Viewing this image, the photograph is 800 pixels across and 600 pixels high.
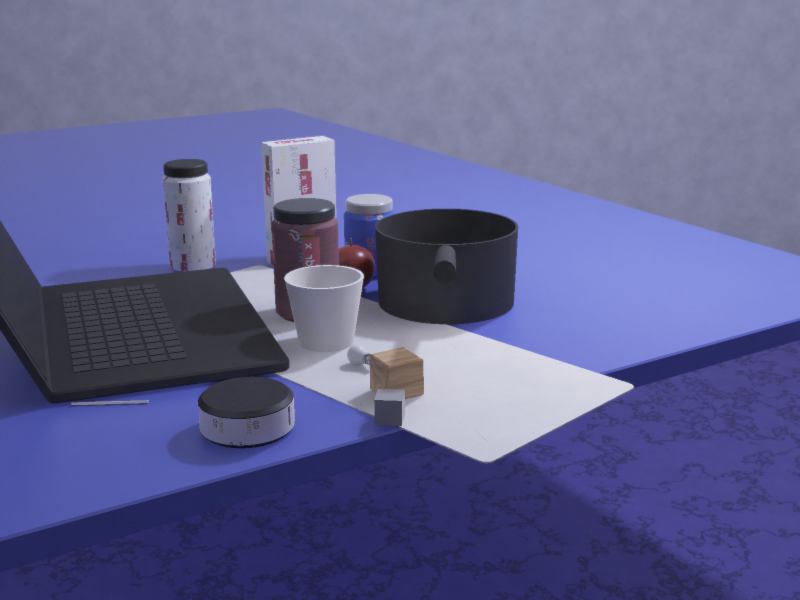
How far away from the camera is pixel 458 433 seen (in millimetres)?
939

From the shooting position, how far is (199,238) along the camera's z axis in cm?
138.4

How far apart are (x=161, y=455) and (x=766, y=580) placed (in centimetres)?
125.7

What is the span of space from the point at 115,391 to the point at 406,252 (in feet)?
1.178

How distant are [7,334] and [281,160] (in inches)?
19.83

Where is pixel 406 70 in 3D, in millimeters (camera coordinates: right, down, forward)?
(21, -735, 3382)

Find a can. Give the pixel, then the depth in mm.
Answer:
(246,412), 907 mm

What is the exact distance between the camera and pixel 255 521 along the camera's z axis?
1.986 m

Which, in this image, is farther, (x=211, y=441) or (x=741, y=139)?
(x=741, y=139)

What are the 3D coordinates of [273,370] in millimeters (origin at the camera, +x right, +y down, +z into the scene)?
(-128, 72, 1071)

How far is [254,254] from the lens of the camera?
1488 mm

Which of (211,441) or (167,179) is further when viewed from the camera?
(167,179)

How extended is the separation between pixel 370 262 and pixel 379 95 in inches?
86.07

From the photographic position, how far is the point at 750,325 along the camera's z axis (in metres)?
1.198

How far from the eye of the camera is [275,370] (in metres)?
1.071

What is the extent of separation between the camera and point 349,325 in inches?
44.36

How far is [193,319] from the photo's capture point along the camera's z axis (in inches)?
46.99

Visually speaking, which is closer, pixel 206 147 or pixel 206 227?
pixel 206 227
